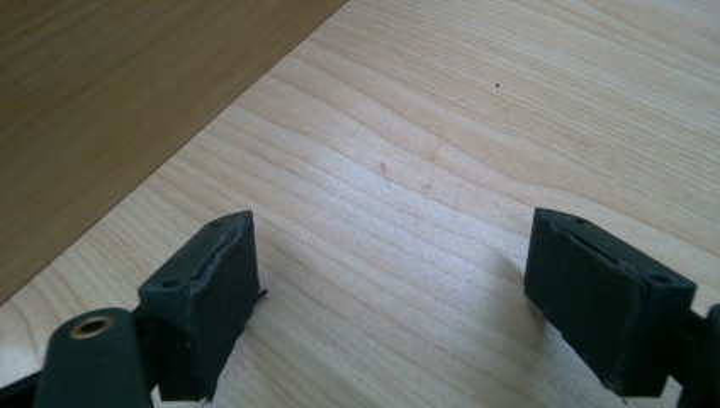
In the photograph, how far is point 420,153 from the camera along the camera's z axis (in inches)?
4.95

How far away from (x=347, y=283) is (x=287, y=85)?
0.08m

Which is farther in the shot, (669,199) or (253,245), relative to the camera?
(669,199)

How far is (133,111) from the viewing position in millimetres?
106

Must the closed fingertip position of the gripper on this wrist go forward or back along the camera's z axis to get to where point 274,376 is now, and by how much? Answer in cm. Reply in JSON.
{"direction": "back", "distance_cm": 2.0}

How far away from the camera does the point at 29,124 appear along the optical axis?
3.38 inches

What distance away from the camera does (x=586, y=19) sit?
0.530ft

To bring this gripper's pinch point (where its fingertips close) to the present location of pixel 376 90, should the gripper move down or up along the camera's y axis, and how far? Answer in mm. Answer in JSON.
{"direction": "up", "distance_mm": 50}

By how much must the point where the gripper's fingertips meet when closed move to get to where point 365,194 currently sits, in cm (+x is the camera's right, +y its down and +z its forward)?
(-0.7, -0.9, 0.6)

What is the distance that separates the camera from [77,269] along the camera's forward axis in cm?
10.6

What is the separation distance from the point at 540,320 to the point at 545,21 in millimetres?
132

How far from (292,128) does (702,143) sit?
0.14 m

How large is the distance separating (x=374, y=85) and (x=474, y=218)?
6.5cm

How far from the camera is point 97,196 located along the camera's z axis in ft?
0.36

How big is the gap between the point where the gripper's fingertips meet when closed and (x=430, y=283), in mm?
21

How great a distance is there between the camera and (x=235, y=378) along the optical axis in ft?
0.30

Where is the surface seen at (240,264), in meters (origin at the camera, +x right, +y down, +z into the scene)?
(-0.025, 0.013, 0.078)

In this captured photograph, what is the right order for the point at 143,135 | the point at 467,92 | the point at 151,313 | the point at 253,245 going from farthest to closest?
1. the point at 467,92
2. the point at 143,135
3. the point at 253,245
4. the point at 151,313

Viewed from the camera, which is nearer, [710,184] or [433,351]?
[433,351]

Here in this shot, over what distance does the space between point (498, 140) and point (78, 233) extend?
0.451 feet

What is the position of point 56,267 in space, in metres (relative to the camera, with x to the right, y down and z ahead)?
(-0.087, 0.018, 0.106)

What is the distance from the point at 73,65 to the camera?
0.09 metres

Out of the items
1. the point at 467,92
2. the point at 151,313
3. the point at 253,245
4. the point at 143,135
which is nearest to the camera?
the point at 151,313

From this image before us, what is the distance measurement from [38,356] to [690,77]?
23.5cm

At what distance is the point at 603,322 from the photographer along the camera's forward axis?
0.214 feet

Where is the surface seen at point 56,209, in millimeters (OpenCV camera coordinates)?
(-83, 2, 100)

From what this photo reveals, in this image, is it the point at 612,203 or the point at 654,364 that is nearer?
the point at 654,364
